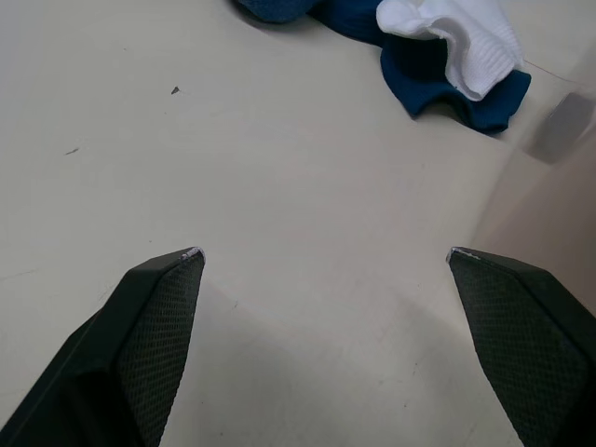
What's the range from the camera to the point at <565, 303>? Use a full sentence. In this image, the depth of the point at <565, 303> is roughly 2.6 inches.
Along the viewing direction, how far away is the point at <435, 221>? Use a full sentence. From the viewpoint of this photo, the point at <435, 221> is 6.6 inches away.
Report the point-to-point distance between the point at <264, 46> and the point at <565, 303>. Use a full sentence. Measured point to point, the point at <264, 46> and the point at <565, 303> are 8.3 inches apart.
